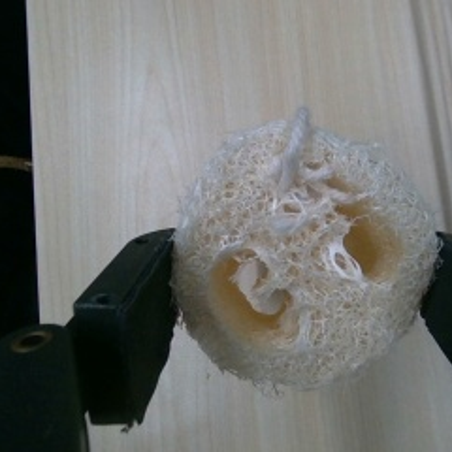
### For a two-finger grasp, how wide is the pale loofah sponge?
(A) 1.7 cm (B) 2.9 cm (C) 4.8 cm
C

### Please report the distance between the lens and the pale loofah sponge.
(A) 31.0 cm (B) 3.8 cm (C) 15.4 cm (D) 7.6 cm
D

